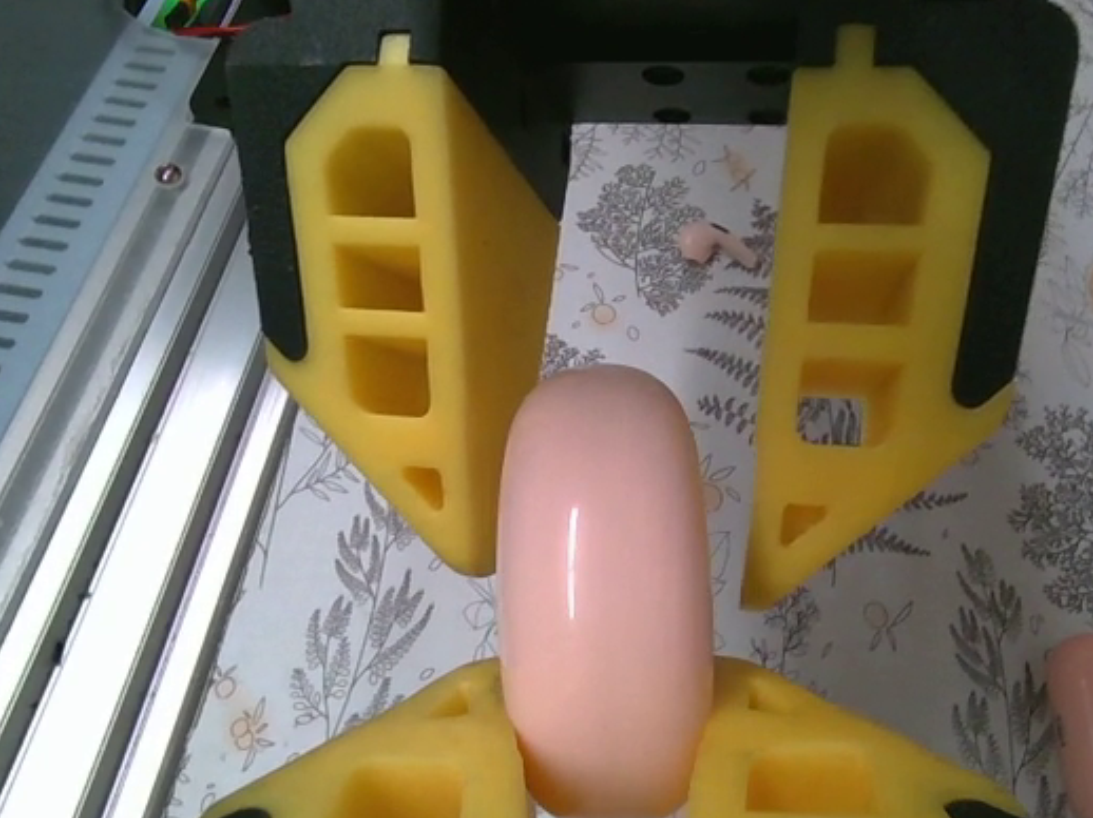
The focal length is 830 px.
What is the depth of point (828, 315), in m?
0.094
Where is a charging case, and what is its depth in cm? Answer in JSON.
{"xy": [606, 589], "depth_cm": 7.5}
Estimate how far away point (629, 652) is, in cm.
7.4
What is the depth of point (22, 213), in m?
0.317
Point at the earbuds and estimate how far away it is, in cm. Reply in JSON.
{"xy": [716, 241], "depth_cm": 32.7}
